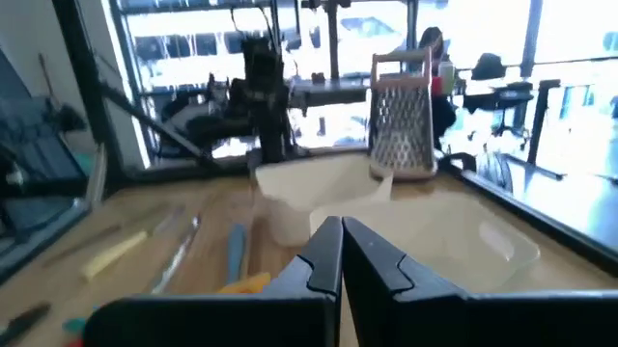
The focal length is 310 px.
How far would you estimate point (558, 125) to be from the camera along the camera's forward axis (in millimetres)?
3530

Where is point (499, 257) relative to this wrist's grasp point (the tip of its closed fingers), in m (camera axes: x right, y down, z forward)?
(0.178, 0.068, 0.208)

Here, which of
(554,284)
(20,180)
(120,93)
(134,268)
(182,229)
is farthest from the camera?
(20,180)

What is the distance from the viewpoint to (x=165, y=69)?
3.326 metres

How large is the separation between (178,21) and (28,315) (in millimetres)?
3492

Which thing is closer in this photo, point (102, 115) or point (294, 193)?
point (294, 193)

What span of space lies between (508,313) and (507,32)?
4530 millimetres

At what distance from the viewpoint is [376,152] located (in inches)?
25.44

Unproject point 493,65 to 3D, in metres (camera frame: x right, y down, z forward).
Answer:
(1.960, -1.186, 3.405)

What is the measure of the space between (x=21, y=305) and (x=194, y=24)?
3.413 m

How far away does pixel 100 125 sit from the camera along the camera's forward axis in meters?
0.665

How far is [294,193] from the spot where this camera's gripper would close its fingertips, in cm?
45.5

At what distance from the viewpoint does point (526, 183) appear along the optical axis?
2632 millimetres

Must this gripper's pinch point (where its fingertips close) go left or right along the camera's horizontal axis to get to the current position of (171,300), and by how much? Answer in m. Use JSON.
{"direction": "left", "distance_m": 0.027}

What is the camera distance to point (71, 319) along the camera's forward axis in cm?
31.8

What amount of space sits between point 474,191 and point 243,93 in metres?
0.454

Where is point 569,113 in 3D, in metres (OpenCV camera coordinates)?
(3.017, -0.711, 3.679)

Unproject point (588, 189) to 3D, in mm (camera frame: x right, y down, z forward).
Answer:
(2153, 129, 2440)

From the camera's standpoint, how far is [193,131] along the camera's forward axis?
1.043 m

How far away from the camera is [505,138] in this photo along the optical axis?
3.352 metres

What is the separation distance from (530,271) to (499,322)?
294 millimetres

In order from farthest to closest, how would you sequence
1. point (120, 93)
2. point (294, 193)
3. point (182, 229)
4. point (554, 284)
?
1. point (120, 93)
2. point (294, 193)
3. point (182, 229)
4. point (554, 284)

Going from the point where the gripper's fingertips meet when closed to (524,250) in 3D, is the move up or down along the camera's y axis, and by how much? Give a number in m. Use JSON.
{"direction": "down", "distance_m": 0.052}

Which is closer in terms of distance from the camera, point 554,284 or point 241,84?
point 554,284

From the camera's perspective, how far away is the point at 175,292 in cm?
36.7

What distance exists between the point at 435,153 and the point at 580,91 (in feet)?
13.657

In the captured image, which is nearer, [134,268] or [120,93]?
[134,268]
